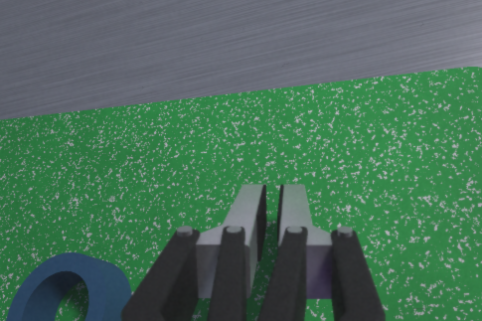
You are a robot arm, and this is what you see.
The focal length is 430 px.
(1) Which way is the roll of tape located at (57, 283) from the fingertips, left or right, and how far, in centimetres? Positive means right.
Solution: -9.9
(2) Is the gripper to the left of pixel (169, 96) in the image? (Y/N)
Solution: N
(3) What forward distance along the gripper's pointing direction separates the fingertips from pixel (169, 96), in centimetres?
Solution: 7.2
